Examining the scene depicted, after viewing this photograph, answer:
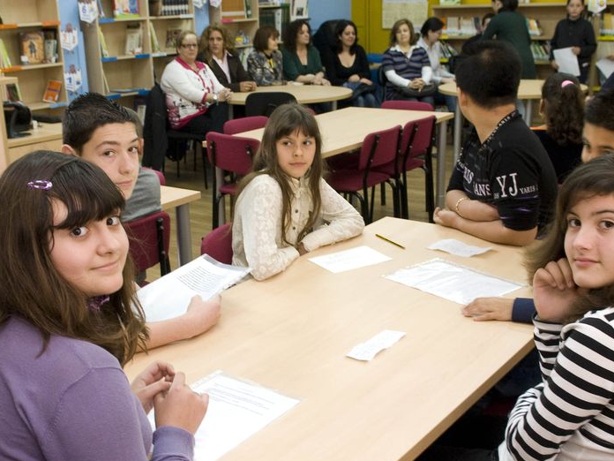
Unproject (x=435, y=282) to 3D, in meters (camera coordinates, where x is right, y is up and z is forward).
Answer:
(0.35, -0.14, 2.24)

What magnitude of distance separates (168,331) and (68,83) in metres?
5.29

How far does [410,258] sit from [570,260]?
3.22ft

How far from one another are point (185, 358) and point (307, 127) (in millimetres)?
1110

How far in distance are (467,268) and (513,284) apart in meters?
0.19

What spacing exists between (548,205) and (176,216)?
149 cm

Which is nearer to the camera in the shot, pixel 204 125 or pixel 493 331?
pixel 493 331

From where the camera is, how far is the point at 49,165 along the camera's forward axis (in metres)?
1.19

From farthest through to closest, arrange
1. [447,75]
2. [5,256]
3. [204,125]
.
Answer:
[447,75]
[204,125]
[5,256]

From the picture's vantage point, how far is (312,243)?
2.54 metres

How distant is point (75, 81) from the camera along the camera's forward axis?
6.70m

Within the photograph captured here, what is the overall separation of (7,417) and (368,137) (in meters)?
3.80

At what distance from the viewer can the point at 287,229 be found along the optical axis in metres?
2.61

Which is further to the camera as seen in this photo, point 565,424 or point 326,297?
point 326,297

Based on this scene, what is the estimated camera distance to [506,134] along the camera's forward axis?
107 inches

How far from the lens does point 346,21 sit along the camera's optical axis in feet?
27.4

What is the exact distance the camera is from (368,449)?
1.42 meters

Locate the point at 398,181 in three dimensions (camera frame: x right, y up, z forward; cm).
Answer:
(57, 31, 510)

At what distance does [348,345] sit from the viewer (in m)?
1.84

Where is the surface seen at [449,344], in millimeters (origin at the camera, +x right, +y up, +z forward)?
(322, -259, 1837)

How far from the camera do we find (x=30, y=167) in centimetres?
118

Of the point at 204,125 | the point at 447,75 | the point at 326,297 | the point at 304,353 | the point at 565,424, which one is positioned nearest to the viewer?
the point at 565,424

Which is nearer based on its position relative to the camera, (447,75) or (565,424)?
(565,424)
